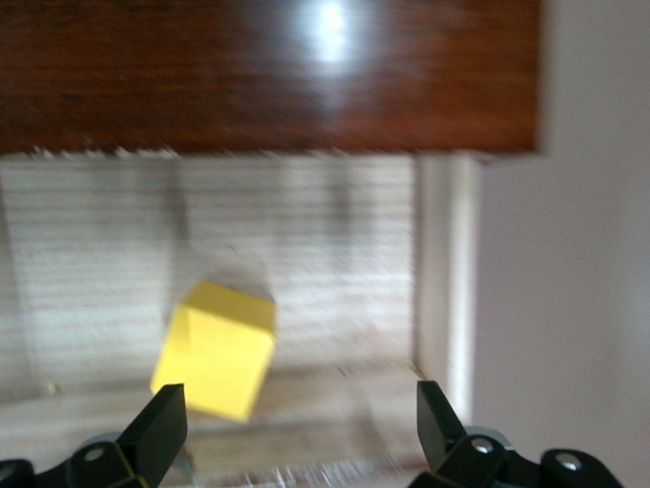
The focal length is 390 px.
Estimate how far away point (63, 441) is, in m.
0.202
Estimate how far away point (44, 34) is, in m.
0.131
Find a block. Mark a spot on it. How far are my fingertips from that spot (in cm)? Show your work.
Where the fingertips would meet: pixel (301, 388), depth ≈ 16.4 cm
Block: pixel (219, 345), depth ≈ 19.4 cm
Ahead = object depth − fingertip depth = 19.4 − 16.4 = 3.0 cm
Right of the fingertips ≈ -4.3 cm
Down from the fingertips ≈ -1.0 cm
Straight-line distance = √(ahead² + right² + down²) = √(3.0² + (-4.3)² + (-1.0)²) = 5.3 cm
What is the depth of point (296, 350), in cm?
25.0
